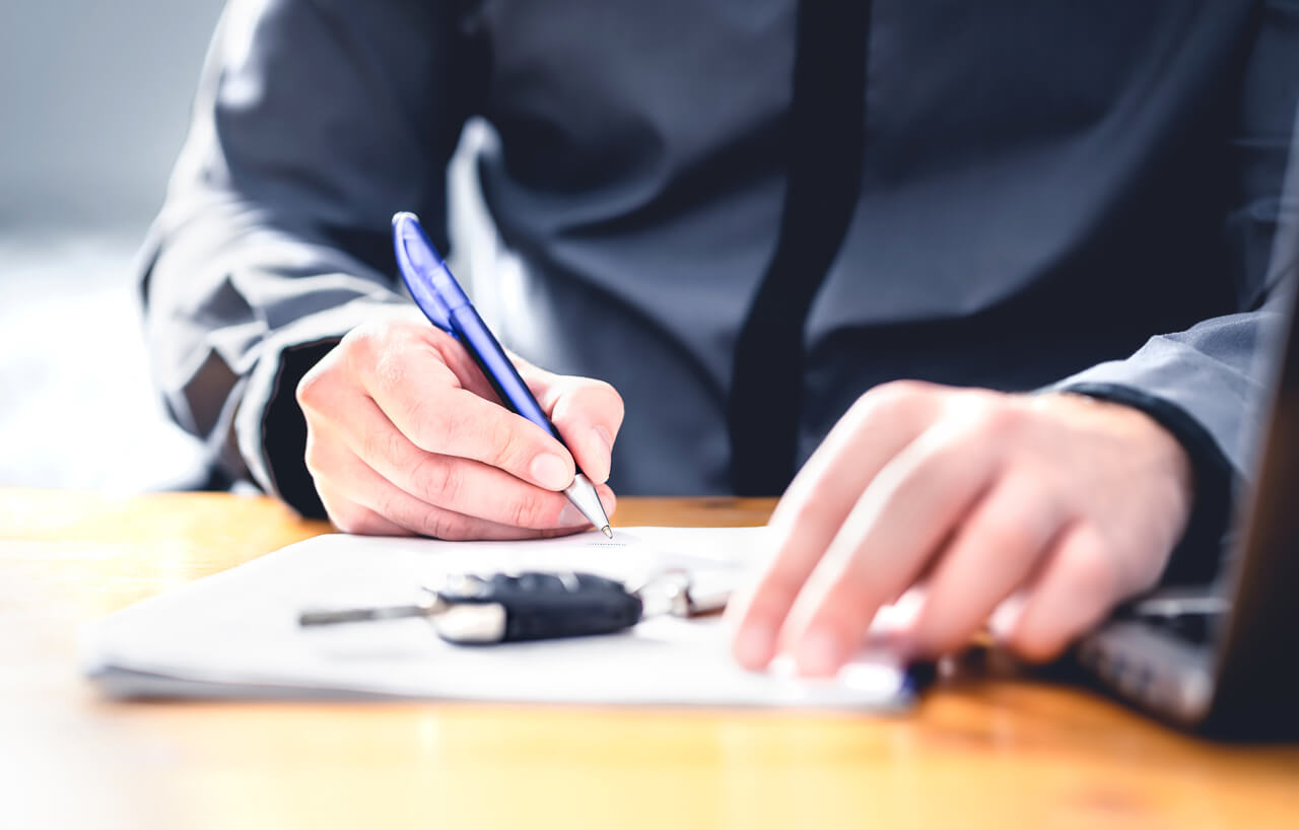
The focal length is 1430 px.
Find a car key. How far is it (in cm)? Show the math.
Pixel: (509, 608)
Endpoints: (299, 618), (639, 603)
Apparent size = √((639 - 299)² + (618 - 603)²) = 340 px
Actual size ≈ 10.8 cm
Distance = focal length · actual size / apparent size = 1430 · 10.8 / 340 = 45.4 cm
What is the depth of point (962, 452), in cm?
43.2
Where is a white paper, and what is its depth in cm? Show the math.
Pixel: (422, 664)
Endpoints: (91, 631), (896, 664)
Apparent size = √((896 - 91)² + (664 - 631)²) = 806 px
Actual size ≈ 25.3 cm
Distance = focal length · actual size / apparent size = 1430 · 25.3 / 806 = 44.9 cm
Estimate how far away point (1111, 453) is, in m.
0.447
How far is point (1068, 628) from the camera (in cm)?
42.5
